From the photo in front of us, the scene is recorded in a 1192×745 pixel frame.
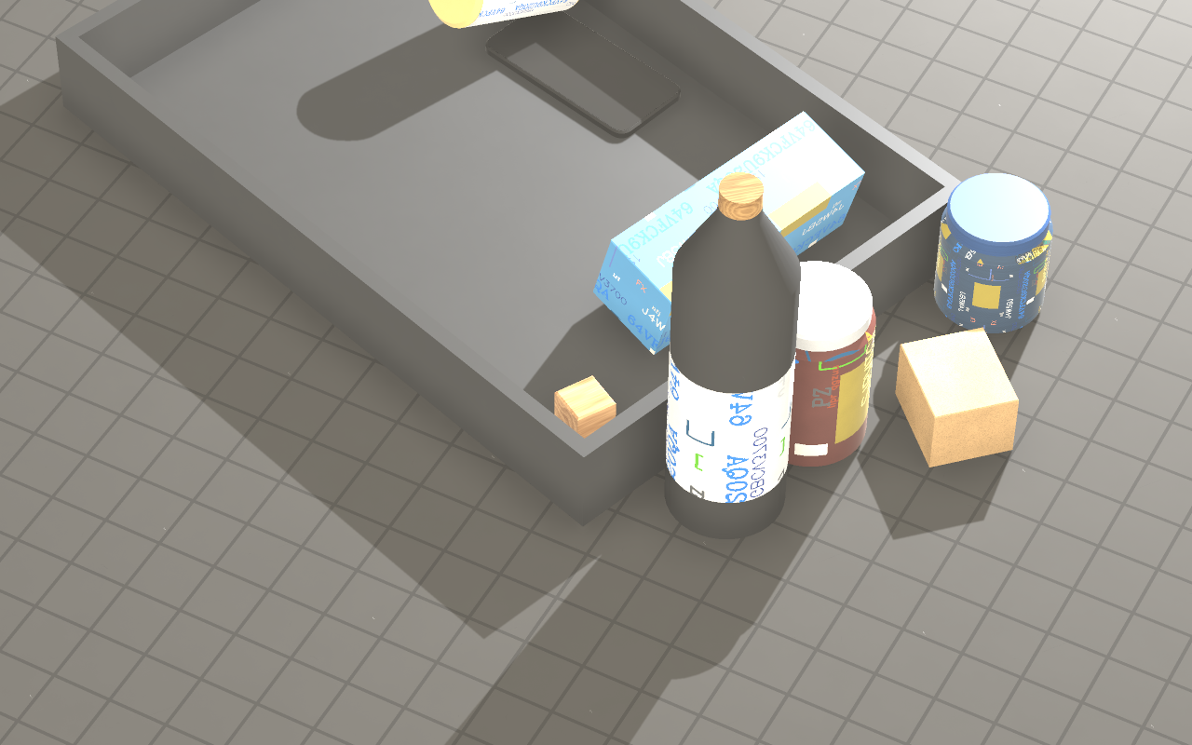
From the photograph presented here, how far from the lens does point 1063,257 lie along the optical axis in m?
3.06

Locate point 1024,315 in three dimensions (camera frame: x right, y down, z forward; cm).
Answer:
(32.2, -4.3, 299.0)

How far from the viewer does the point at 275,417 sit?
2.94m

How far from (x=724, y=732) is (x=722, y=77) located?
0.63 metres

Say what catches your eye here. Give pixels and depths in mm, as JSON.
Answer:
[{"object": "bottle", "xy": [731, 368], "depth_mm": 2728}, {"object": "phone", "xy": [584, 72], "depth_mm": 3177}]

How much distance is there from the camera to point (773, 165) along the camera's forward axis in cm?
300.2

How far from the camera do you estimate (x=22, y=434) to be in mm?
2921

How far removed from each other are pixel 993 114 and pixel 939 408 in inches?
14.86

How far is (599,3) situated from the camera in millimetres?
3232

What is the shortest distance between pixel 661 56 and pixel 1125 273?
0.42m

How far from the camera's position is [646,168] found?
10.219ft

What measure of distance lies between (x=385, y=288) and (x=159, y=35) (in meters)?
0.38

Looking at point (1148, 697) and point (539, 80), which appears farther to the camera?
point (539, 80)

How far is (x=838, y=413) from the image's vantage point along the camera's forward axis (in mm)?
2863

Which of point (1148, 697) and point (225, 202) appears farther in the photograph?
point (225, 202)

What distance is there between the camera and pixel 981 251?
293.9 centimetres

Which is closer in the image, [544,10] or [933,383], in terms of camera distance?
[933,383]

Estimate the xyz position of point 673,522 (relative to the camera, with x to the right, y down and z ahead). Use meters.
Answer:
(0.056, 0.108, 2.870)
